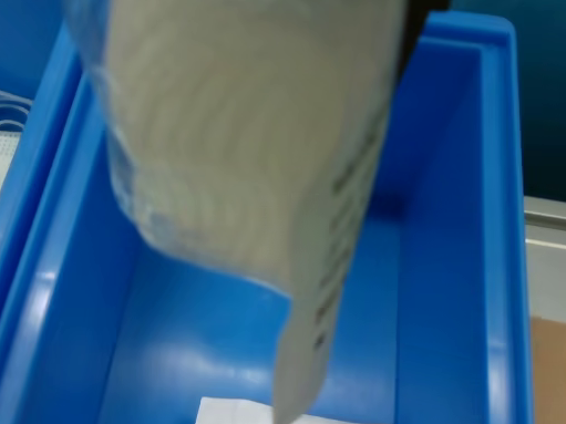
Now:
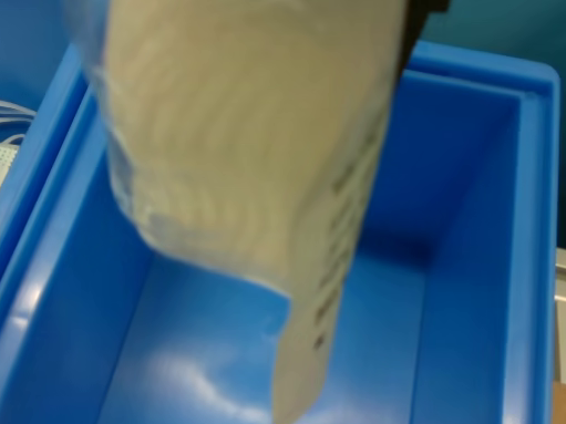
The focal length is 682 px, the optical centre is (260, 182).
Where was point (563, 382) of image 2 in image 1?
[531, 316]
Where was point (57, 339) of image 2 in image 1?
[77, 297]
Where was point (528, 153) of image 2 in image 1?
[493, 100]
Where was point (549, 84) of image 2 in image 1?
[507, 36]
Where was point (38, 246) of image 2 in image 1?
[57, 210]
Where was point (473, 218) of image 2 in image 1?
[445, 167]
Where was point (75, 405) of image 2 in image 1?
[91, 365]
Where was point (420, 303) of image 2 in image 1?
[398, 254]
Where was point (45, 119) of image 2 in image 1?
[49, 94]
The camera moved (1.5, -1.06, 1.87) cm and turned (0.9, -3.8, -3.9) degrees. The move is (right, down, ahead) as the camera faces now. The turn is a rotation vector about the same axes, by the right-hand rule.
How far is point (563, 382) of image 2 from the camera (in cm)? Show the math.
In image 1: (531, 316)
Lens distortion: small
With the camera's turn undone = (531, 316) rotated by (-0.9, 3.8, 3.9) degrees = (575, 352)
Disparity in y = 352 - 382 = -30 px
Pixels from centre = 352 - 182 = 170 px
Depth = (focal length * move down - pixels from centre * move ahead) / disparity = (682 * (-1.06) - 170 * 1.87) / (-30) = (-722.92 - 317.9) / (-30) = -1040.82 / (-30) = 34.7 cm
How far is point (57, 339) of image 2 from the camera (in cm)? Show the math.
In image 1: (77, 297)
Lens distortion: small
With the camera's turn undone = (77, 297) rotated by (-0.9, 3.8, 3.9) degrees = (117, 295)
Disparity in x = 117 - 57 = 60 px
Pixels from centre = 117 - 260 = -143 px
Depth = (focal length * move right - pixels from centre * move ahead) / disparity = (682 * 1.5 - (-143) * 1.87) / 60 = (1023 - (-267.41)) / 60 = 1290.41 / 60 = 21.5 cm
